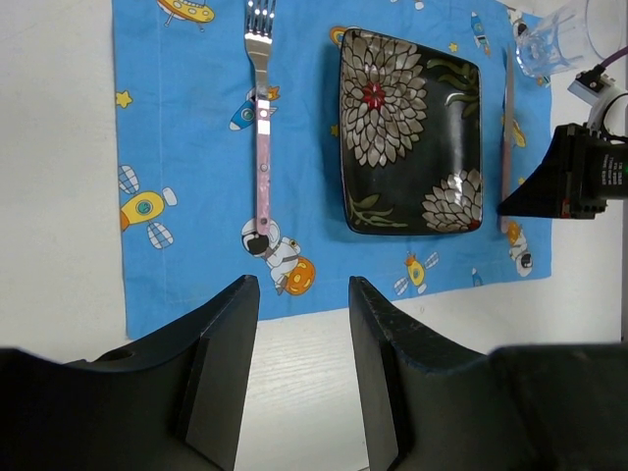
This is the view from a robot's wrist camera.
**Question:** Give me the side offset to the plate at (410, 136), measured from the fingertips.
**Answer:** Right 10.7 centimetres

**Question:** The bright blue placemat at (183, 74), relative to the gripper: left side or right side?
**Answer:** Left

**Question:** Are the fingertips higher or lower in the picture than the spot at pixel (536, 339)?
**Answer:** Higher

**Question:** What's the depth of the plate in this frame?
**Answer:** 40.8 centimetres

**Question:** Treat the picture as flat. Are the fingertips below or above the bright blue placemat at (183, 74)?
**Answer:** Below

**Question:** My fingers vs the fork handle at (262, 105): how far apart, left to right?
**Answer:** Left 4.0 centimetres

